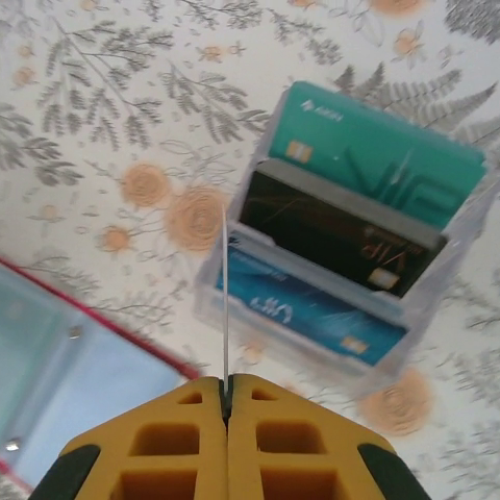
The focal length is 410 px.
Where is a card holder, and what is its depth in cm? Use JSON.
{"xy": [23, 372], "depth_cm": 23.5}
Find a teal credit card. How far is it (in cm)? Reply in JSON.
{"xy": [398, 164], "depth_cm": 18.0}
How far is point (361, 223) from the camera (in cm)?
17.8
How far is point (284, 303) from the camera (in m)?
0.199
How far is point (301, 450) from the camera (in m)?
0.073
